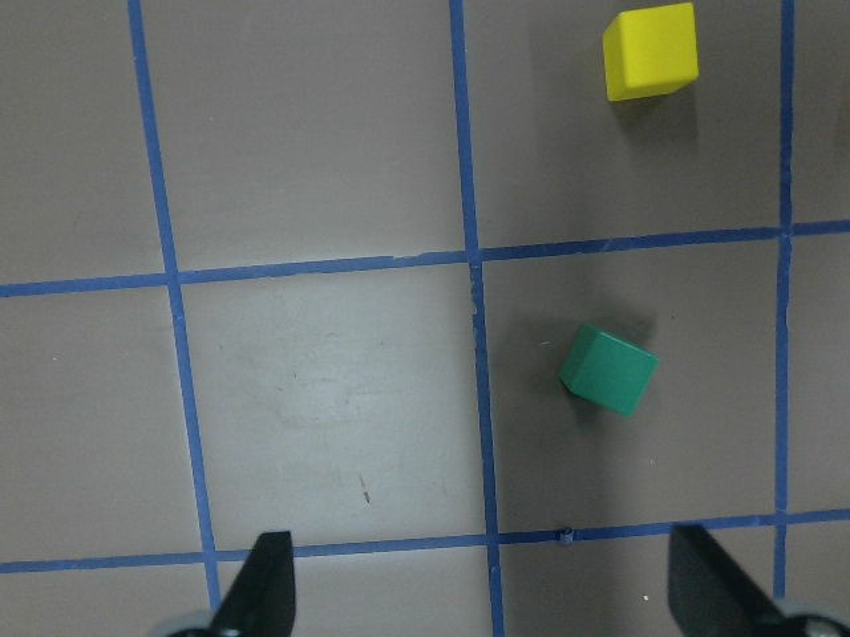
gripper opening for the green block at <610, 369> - 6.3 cm
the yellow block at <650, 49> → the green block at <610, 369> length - 22.1 cm
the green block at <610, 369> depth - 44.5 cm
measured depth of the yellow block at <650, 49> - 41.3 cm
